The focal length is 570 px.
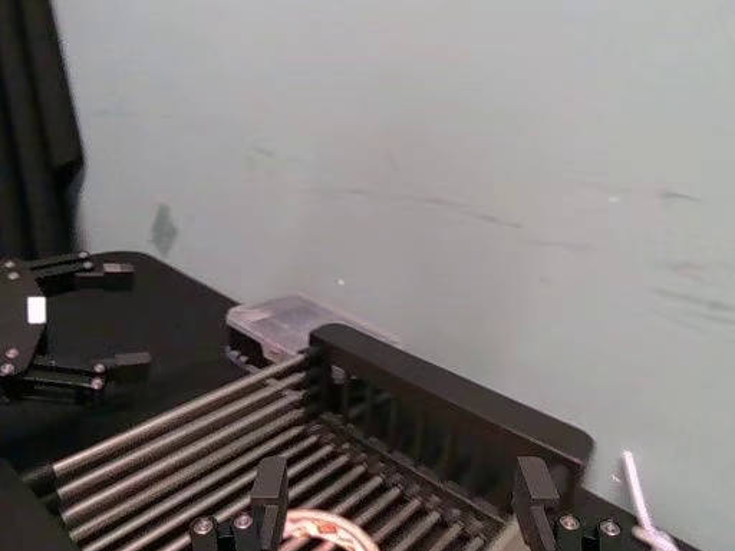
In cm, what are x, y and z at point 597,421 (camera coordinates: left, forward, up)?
(-16.8, 40.1, -10.6)

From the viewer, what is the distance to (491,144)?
1.375 feet

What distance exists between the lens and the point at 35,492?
0.914 feet

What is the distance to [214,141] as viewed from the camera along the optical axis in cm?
67.3

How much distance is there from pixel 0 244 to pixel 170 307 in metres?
0.42

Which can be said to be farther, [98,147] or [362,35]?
[98,147]

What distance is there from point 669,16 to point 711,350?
200mm

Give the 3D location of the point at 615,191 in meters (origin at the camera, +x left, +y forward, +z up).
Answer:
(-0.160, 0.363, 0.054)

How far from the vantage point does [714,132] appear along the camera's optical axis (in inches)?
12.53

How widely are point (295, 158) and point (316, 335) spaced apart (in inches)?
8.78

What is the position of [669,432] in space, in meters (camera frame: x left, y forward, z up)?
(-0.204, 0.368, -0.106)

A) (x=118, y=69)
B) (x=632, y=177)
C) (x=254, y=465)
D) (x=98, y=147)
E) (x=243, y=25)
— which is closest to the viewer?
(x=632, y=177)

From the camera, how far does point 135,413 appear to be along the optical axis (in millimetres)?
470

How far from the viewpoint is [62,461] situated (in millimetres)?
293

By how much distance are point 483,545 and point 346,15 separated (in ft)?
1.42

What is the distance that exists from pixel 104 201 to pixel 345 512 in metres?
0.74

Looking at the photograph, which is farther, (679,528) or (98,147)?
(98,147)

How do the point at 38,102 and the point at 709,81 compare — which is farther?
the point at 38,102

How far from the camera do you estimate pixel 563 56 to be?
0.37 m

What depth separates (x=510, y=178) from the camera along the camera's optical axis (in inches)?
16.29

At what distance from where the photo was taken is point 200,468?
36.4 cm

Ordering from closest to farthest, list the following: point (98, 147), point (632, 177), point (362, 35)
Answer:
point (632, 177)
point (362, 35)
point (98, 147)

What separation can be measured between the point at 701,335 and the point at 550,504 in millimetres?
242
